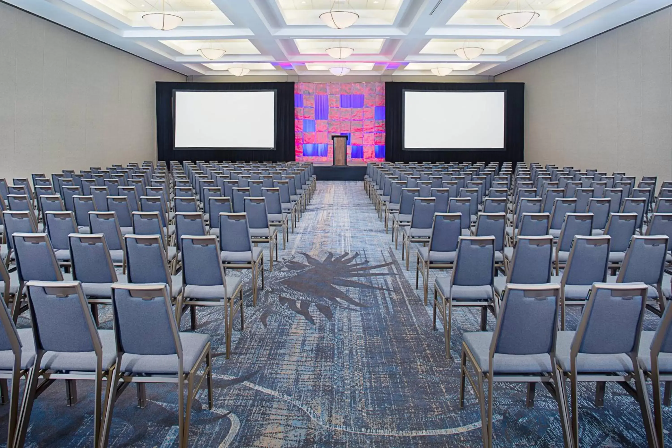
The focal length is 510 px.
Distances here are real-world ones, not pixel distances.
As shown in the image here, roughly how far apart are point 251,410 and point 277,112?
1909 cm

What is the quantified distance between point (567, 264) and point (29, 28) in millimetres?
13298

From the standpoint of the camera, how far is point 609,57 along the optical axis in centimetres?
1426

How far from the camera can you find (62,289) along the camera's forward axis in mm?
2418

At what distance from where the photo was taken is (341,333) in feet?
13.8

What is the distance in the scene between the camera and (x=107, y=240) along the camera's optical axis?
5109 mm

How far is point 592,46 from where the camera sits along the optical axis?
49.7 ft

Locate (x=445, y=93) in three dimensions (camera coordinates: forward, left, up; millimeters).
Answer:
(20703, -4418, 5261)

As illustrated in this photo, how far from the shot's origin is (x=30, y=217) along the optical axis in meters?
4.96

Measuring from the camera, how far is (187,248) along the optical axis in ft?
12.6

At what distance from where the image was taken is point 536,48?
16.7 m

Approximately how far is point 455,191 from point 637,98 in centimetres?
751

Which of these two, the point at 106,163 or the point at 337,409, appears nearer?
the point at 337,409

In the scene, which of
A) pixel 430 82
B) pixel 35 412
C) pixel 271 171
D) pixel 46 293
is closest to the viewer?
pixel 46 293

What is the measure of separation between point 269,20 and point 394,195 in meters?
7.34

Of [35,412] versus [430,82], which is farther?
[430,82]

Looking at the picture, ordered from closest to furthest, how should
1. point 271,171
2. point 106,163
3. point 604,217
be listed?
point 604,217
point 271,171
point 106,163

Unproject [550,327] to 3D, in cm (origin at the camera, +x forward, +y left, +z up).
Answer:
(254, -106, -52)

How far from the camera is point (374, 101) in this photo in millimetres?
24125

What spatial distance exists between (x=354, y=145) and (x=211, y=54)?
32.4 feet

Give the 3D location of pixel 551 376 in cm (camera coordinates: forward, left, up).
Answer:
(262, -110, -78)

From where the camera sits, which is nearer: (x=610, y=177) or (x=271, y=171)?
(x=610, y=177)

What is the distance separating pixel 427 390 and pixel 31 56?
13.1m
